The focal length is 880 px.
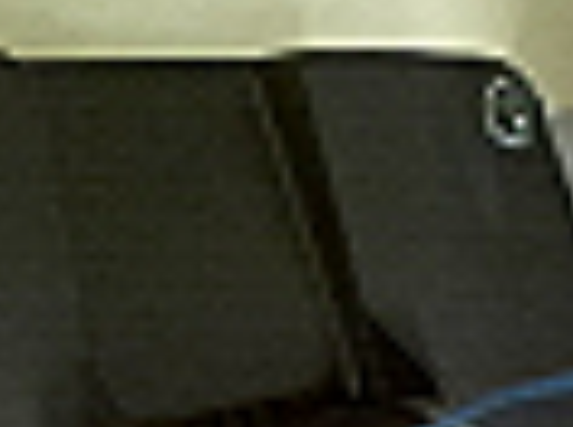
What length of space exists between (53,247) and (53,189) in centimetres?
3.4

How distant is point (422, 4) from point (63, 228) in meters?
0.726

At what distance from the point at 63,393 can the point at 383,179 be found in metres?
0.274

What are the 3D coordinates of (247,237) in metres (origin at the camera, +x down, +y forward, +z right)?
(0.016, 0.592, -0.027)

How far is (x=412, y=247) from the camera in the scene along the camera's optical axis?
623 mm

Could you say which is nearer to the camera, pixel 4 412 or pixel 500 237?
pixel 4 412

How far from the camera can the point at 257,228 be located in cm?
59.9

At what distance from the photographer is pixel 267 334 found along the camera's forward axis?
573mm

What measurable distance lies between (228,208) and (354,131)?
0.350ft

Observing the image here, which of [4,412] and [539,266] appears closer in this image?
[4,412]

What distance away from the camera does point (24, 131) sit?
0.491 meters

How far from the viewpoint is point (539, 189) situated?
0.710 meters

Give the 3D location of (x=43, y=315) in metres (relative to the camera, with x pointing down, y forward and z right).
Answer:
(0.056, 0.470, -0.132)

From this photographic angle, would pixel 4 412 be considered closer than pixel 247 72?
Yes

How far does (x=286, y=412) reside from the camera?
0.560 meters

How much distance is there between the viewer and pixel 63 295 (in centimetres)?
47.8

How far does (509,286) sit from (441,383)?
0.105m

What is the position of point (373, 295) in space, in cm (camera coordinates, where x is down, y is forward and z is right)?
(5.3, 59.2, 5.5)

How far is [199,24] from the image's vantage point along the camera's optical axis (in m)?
0.919

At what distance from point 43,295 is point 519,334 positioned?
349 millimetres

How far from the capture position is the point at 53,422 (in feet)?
1.499
